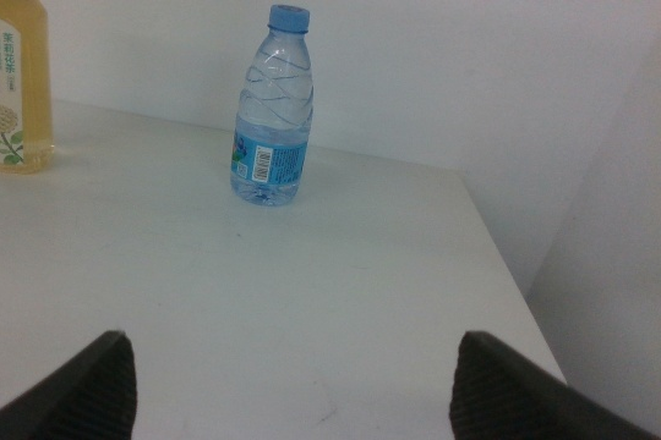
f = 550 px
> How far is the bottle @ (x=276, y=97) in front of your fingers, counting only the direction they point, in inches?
around 13.9 in
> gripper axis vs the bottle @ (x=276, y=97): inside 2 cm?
yes
